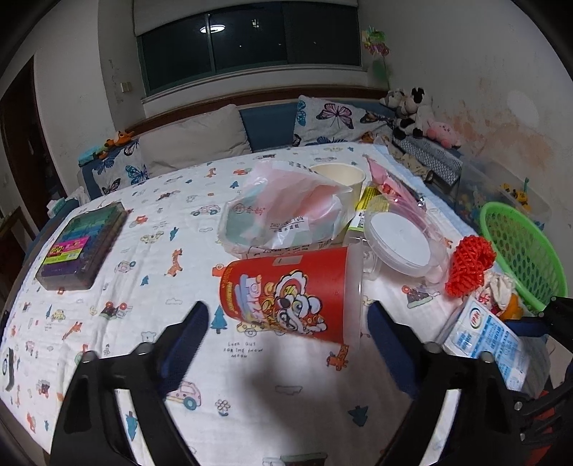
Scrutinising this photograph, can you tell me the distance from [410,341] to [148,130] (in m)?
1.761

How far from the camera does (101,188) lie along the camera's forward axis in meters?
1.023

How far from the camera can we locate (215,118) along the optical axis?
38.65 inches

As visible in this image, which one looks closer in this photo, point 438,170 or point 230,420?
point 230,420

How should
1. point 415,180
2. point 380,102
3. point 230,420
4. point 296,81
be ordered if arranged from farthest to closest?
point 296,81 > point 380,102 > point 415,180 > point 230,420

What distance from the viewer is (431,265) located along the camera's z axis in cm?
17.8

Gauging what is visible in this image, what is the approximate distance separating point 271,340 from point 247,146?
3.698ft

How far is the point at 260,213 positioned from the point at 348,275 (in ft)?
0.273

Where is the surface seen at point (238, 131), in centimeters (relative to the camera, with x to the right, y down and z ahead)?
(-25.4, -59.9, 105.4)

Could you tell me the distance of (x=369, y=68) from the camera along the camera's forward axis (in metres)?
1.429

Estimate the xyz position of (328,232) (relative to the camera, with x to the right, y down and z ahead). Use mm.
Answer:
(39, -11, 200)

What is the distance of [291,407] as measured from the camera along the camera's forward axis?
14.0 cm

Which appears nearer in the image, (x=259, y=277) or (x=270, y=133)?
(x=259, y=277)

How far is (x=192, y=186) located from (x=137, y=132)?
1347 mm

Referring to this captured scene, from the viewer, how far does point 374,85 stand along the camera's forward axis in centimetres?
148.7

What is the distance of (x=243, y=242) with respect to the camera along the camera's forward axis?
0.595 ft

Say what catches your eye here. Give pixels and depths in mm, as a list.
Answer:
- white cartoon-print cloth-covered table [150,251]: 299 mm
- red printed plastic cup [286,290]: 150 mm

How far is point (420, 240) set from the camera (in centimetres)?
20.2
